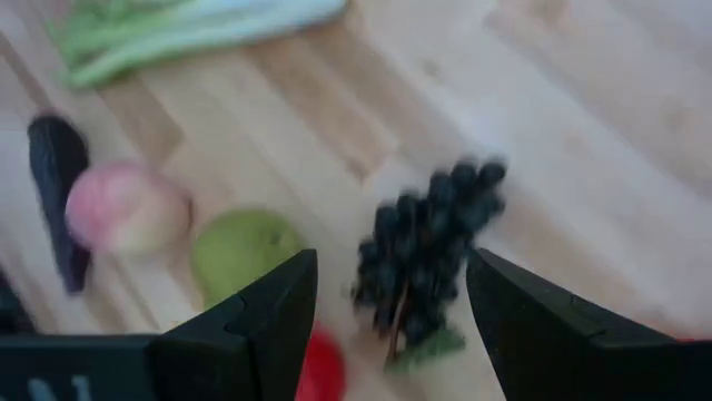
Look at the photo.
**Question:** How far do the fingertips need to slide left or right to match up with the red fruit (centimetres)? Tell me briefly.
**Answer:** 3.4 cm left or so.

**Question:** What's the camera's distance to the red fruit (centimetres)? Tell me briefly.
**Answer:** I'd estimate 22.0 cm.

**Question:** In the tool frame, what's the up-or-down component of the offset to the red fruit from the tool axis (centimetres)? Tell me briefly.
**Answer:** I'd say 12.4 cm down.

